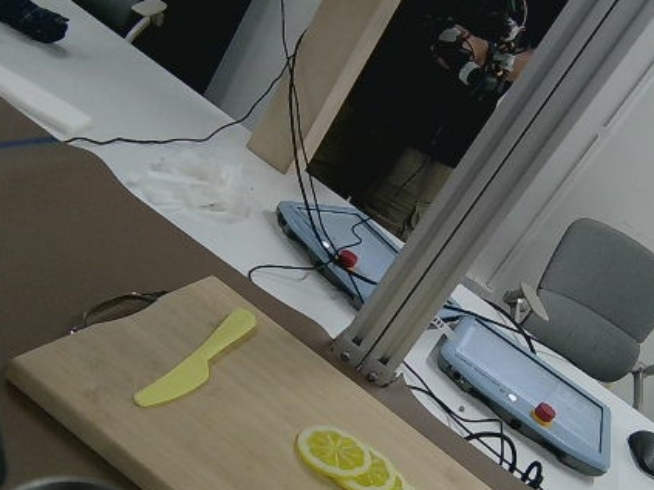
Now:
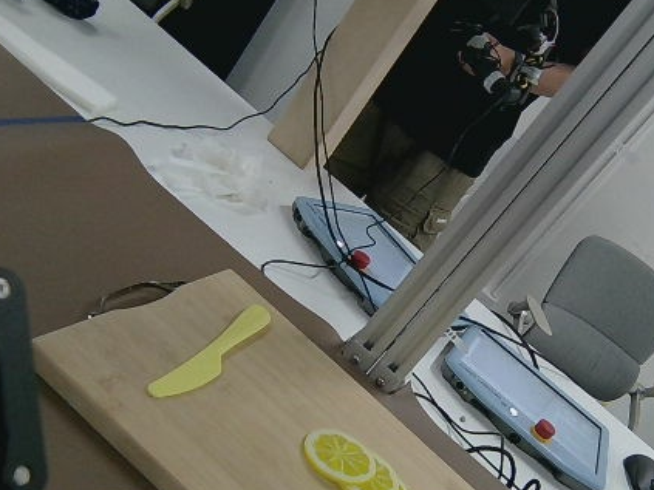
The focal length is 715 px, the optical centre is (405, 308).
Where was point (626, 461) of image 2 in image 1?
[631, 438]
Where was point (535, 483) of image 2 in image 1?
[537, 465]
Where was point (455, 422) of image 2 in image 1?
[453, 412]
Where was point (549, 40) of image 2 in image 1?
[518, 25]
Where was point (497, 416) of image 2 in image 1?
[496, 403]
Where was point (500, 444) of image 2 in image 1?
[499, 430]
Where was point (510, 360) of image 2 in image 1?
[507, 347]
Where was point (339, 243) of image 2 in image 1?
[325, 244]
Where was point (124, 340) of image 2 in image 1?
[108, 353]
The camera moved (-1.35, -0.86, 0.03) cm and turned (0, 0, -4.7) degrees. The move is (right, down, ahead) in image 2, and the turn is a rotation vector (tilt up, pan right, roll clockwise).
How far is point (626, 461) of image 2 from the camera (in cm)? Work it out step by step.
In image 1: (631, 438)
Lens distortion: small
Corrected for the turn = (631, 438) rotated by (0, 0, 4.7) degrees = (620, 456)
Parallax in x = 620 - 626 = -6 px, too small to triangulate
Estimated depth ≈ 122.5 cm
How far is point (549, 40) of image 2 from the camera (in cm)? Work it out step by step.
In image 1: (518, 25)
Lens distortion: small
Corrected for the turn = (518, 25) rotated by (0, 0, 4.7) degrees = (541, 35)
Parallax in x = 541 - 549 = -8 px, too small to triangulate
Estimated depth ≈ 122.5 cm
